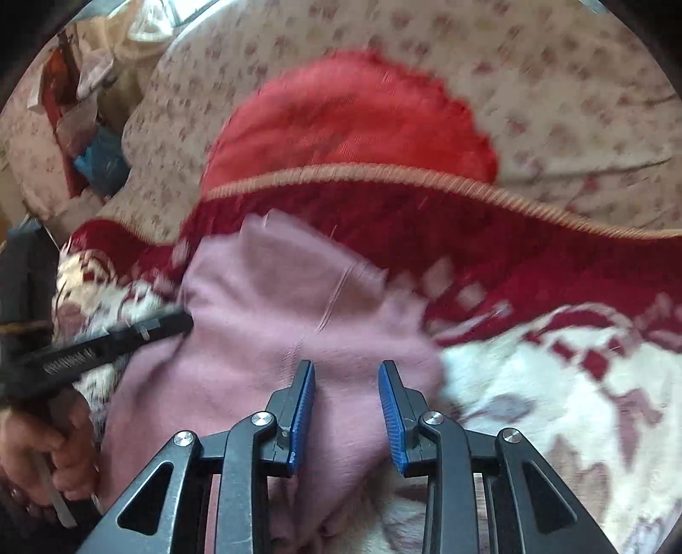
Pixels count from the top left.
Question: Give the depth of pixel (526, 109) relative to the camera.
Answer: 0.197 m.

Question: Pixel (151, 235) to the garment seen at (264, 323), how far?
Answer: 0.503 m.

Question: Give me the depth of the garment seen at (264, 323).
Answer: 0.165 m.

Question: Tell me the distance from the camera to pixel (151, 235).
Answer: 0.460 m.

Question: Please compare pixel (203, 199) and pixel (345, 101) and say which is nearer to the camera.
Answer: Pixel (345, 101).

